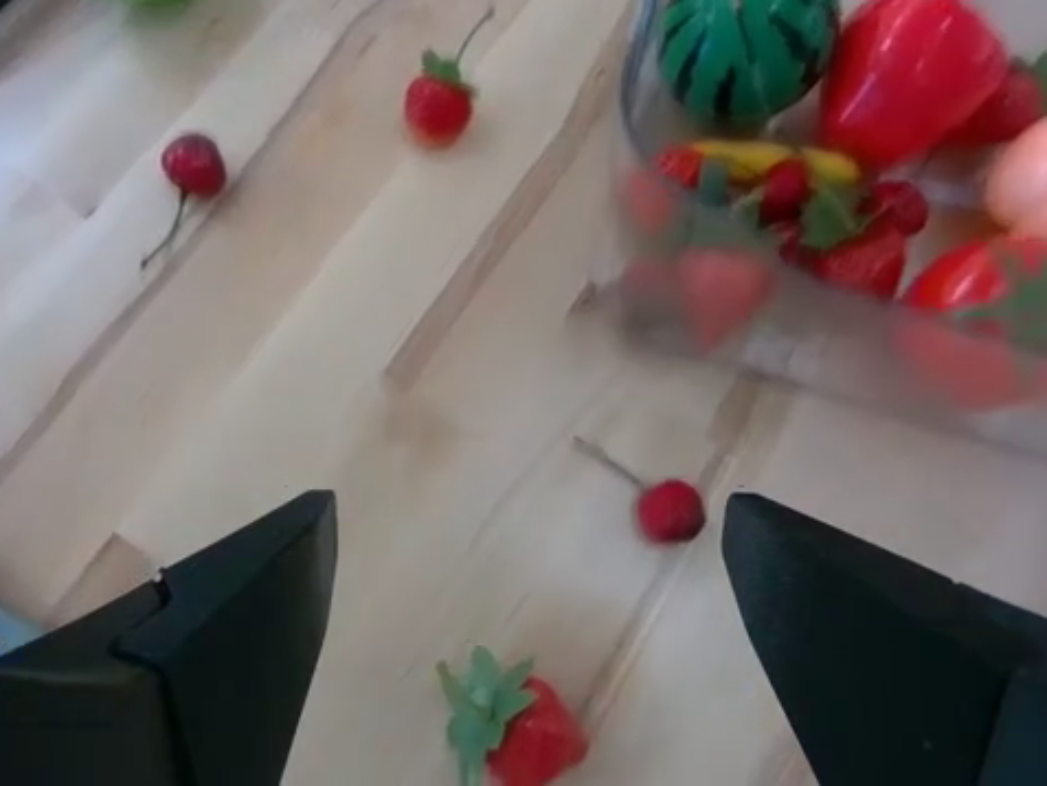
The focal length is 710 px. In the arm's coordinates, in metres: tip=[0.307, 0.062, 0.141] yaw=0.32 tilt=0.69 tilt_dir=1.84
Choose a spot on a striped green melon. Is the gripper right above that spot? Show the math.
Striped green melon: at (742, 42)
Where the gripper would land: (483, 591)
Error right in the image ≈ 0.085 m
Error up in the image ≈ 0.174 m
Image right, in the arm's axes = (cos(yaw), sin(yaw)) = (cos(0.32), sin(0.32)) = (0.949, 0.315)
Image up, in the arm's axes = (-sin(yaw), cos(yaw)) = (-0.315, 0.949)
Move = error right * image right + error up * image up = 0.085 * (0.949, 0.315) + 0.174 * (-0.315, 0.949) = (0.026, 0.192) m
Target = tip + move = (0.307, 0.062) + (0.026, 0.192) = (0.333, 0.254) m
Distance to move = sqrt(0.026^2 + 0.192^2) = 0.194 m
Lined up (within 0.02 m)? 0.194 >= 0.02, so no
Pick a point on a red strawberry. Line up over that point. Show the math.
Red strawberry: at (514, 730)
Where the gripper would land: (483, 591)
Error right in the image ≈ 0.009 m
Error up in the image ≈ -0.041 m
Image right, in the arm's axes = (cos(yaw), sin(yaw)) = (cos(0.32), sin(0.32)) = (0.949, 0.315)
Image up, in the arm's axes = (-sin(yaw), cos(yaw)) = (-0.315, 0.949)
Move = error right * image right + error up * image up = 0.009 * (0.949, 0.315) + (-0.041) * (-0.315, 0.949) = (0.021, -0.036) m
Target = tip + move = (0.307, 0.062) + (0.021, -0.036) = (0.328, 0.026) m
Distance to move = sqrt(0.021^2 + (-0.036)^2) = 0.042 m
Lined up already (within 0.02 m)? 0.042 >= 0.02, so no
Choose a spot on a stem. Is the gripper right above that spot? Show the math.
Stem: at (172, 233)
Where the gripper would land: (483, 591)
Error right in the image ≈ -0.119 m
Error up in the image ≈ 0.132 m
Image right, in the arm's axes = (cos(yaw), sin(yaw)) = (cos(0.32), sin(0.32)) = (0.949, 0.315)
Image up, in the arm's axes = (-sin(yaw), cos(yaw)) = (-0.315, 0.949)
Move = error right * image right + error up * image up = -0.119 * (0.949, 0.315) + 0.132 * (-0.315, 0.949) = (-0.155, 0.088) m
Target = tip + move = (0.307, 0.062) + (-0.155, 0.088) = (0.152, 0.150) m
Distance to move = sqrt((-0.155)^2 + 0.088^2) = 0.178 m
Lined up (within 0.02 m)? 0.178 >= 0.02, so no
